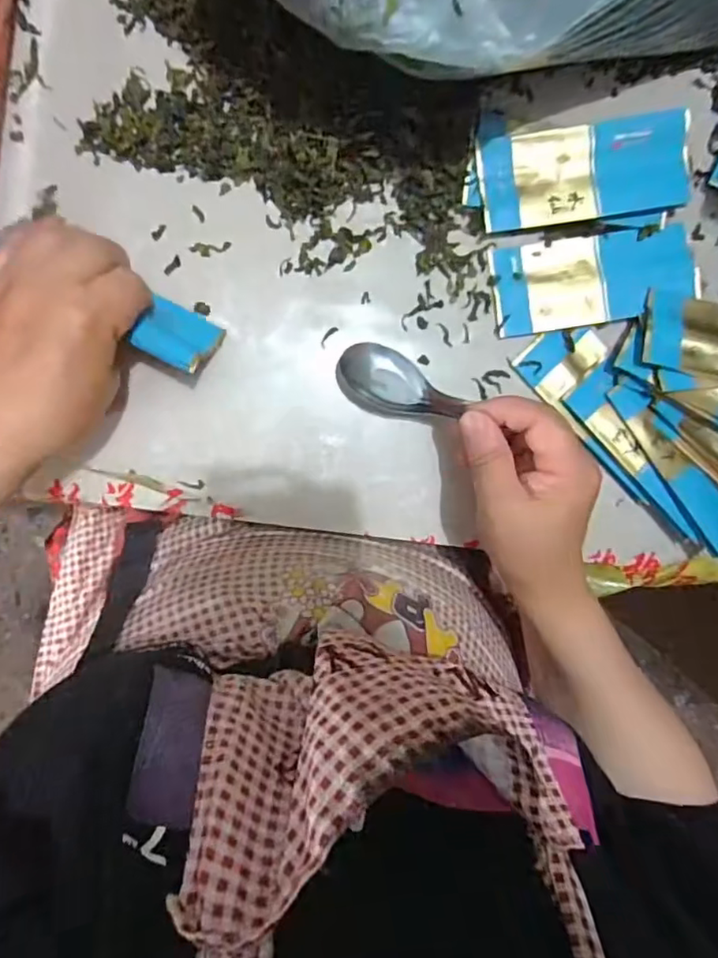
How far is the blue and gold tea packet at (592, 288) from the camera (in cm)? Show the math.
Edges: (493, 295), (695, 265)
Physical size ~ 12.8 cm
Apparent size = sqrt((695 - 493)**2 + (295 - 265)**2) = 204 px
Focal length ~ 570 px
Depth = focal length * physical size / apparent size = 570 * 12.8 / 204 = 35.8 cm
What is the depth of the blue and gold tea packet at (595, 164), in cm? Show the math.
Edges: (476, 174), (688, 164)
Physical size ~ 12.9 cm
Apparent size = sqrt((688 - 476)**2 + (174 - 164)**2) = 212 px
Depth = focal length * physical size / apparent size = 570 * 12.9 / 212 = 34.7 cm
